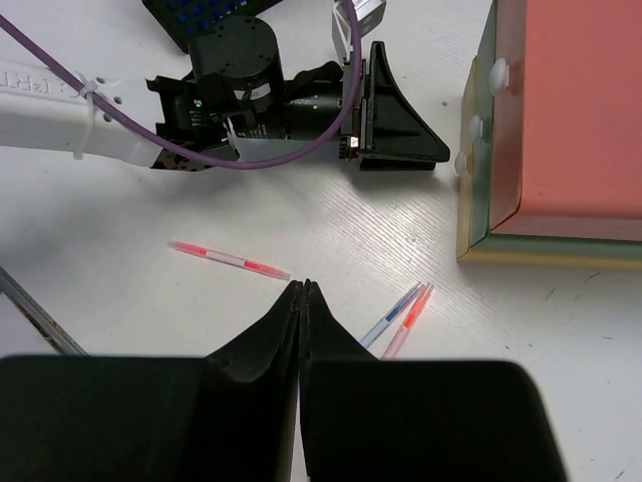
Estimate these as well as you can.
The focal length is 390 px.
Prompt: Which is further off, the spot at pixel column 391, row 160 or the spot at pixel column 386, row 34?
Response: the spot at pixel column 386, row 34

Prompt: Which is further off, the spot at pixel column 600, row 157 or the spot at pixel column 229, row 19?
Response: the spot at pixel column 229, row 19

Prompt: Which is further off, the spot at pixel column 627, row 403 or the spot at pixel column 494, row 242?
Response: the spot at pixel column 627, row 403

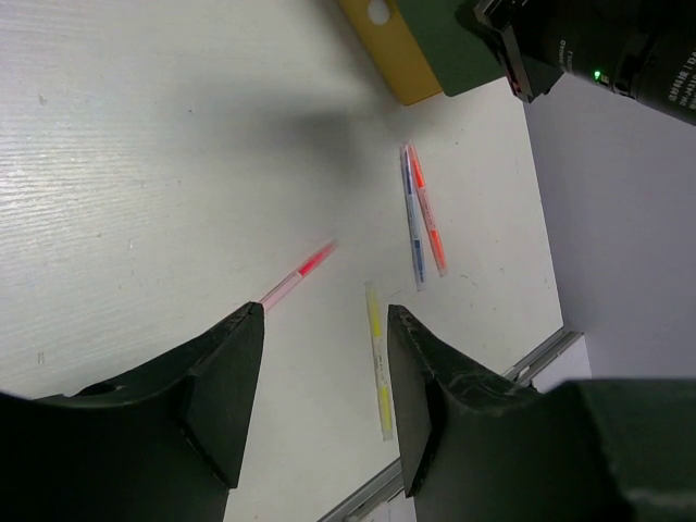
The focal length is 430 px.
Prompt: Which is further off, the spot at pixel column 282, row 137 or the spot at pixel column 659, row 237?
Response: the spot at pixel column 659, row 237

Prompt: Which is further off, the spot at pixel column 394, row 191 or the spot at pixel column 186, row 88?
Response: the spot at pixel column 394, row 191

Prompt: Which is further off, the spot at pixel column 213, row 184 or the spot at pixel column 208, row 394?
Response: the spot at pixel column 213, row 184

